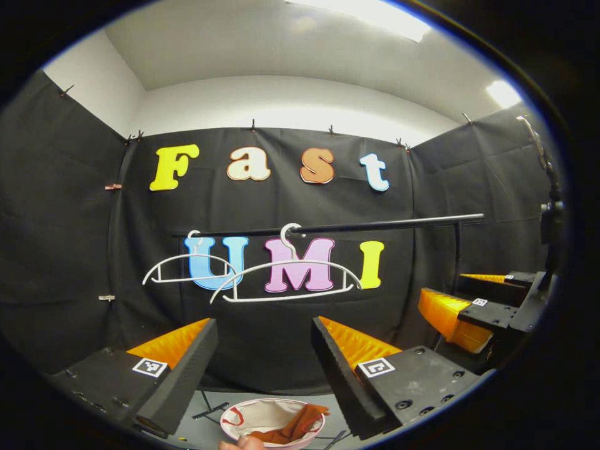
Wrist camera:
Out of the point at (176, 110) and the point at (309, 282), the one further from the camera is the point at (176, 110).
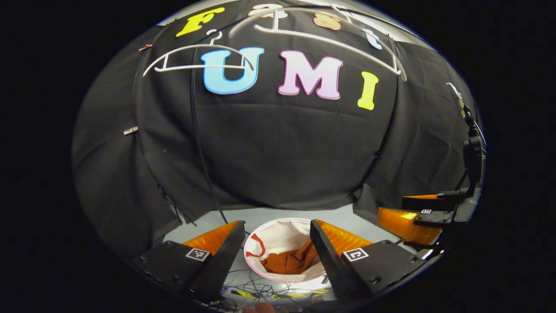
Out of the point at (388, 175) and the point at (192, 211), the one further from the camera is the point at (192, 211).
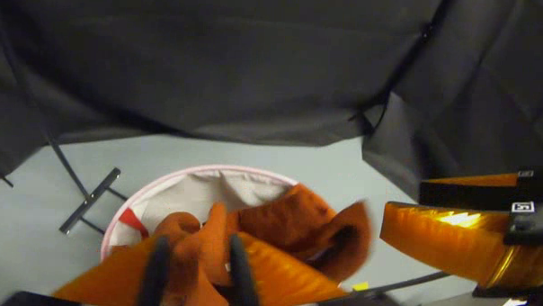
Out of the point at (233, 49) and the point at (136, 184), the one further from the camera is the point at (136, 184).
